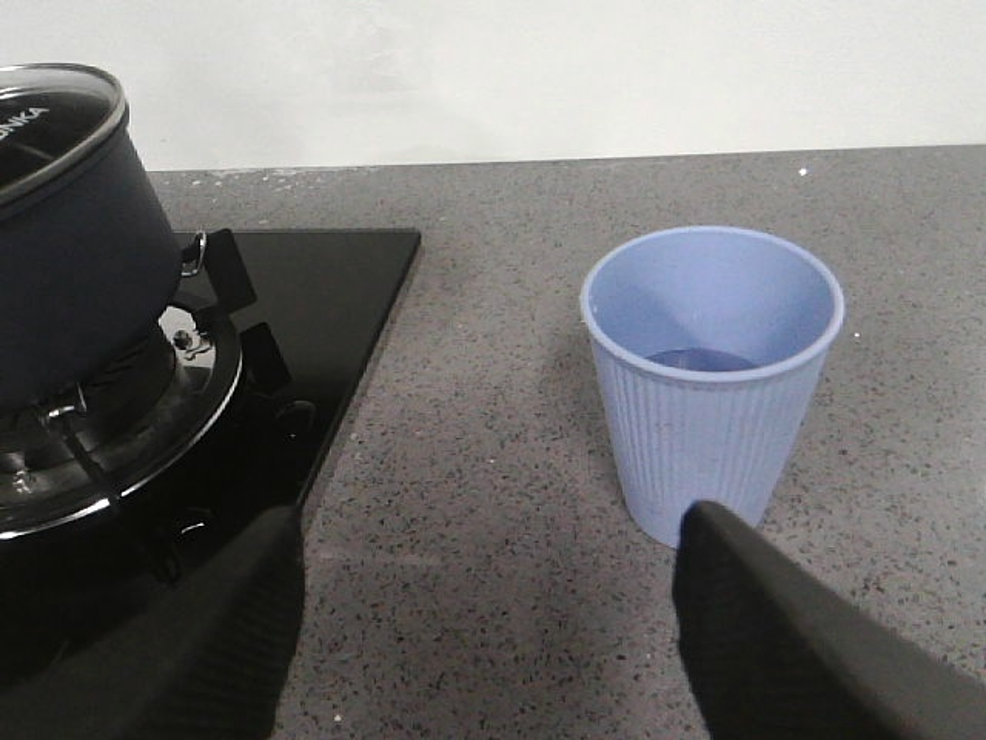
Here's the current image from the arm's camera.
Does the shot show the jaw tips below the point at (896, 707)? no
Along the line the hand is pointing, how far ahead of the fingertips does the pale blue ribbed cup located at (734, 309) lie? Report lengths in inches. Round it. 7
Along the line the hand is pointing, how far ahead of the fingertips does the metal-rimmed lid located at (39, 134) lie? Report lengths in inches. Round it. 8
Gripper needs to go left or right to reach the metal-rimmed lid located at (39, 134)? left
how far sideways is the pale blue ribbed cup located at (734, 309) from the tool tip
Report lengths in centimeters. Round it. 9 to the right
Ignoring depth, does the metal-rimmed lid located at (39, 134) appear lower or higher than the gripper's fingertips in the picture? higher
